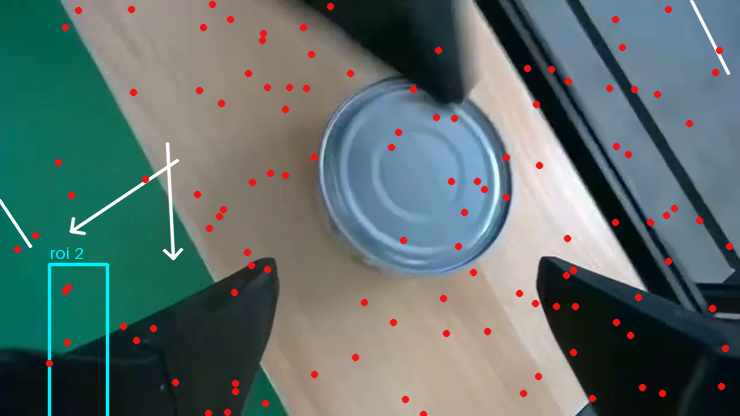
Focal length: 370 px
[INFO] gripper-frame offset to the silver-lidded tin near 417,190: right by 0.5 centimeters / up by 1.7 centimeters / forward by 2.6 centimeters
